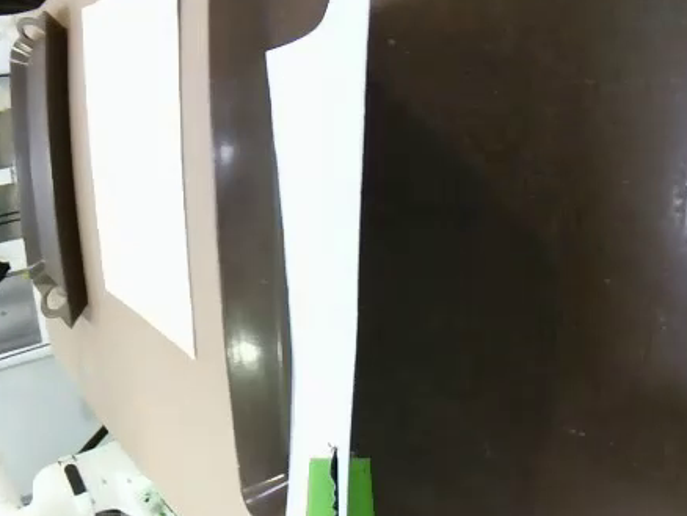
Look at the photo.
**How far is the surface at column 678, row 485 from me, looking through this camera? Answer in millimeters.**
It's 141 mm away.

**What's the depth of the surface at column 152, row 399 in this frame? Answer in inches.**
About 20.7 in from the camera.

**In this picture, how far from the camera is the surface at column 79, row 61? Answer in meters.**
Depth: 0.529 m.

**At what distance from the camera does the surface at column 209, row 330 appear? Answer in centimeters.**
That's 38.7 cm.

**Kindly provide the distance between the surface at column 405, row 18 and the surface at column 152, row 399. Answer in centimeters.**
The distance is about 45.3 cm.

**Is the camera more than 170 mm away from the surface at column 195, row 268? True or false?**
True

